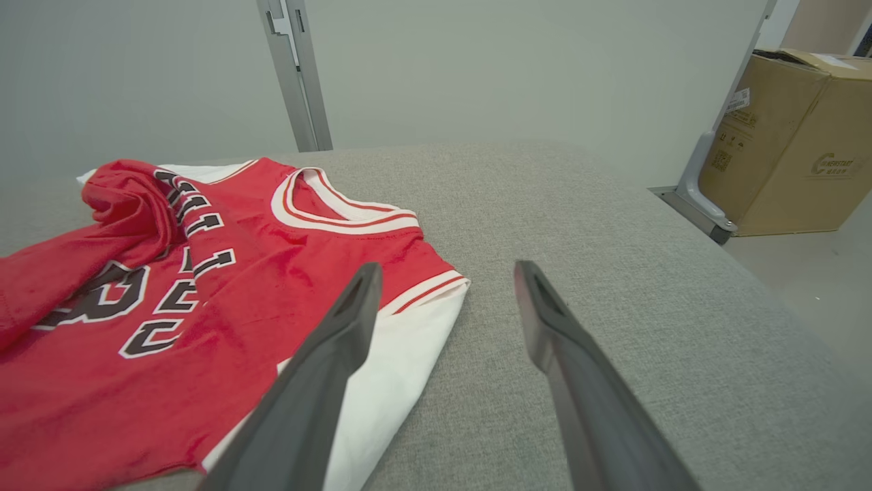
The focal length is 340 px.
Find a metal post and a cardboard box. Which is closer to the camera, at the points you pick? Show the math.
Metal post: at (293, 76), depth ~ 58.9 cm
Cardboard box: at (789, 144), depth ~ 75.2 cm
Depths: 58.9 < 75.2
Closer: metal post
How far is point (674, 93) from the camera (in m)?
0.780
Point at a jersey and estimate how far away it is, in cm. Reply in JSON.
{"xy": [206, 287], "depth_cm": 19.1}
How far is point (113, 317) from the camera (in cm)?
18.8
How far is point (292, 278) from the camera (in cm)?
21.3
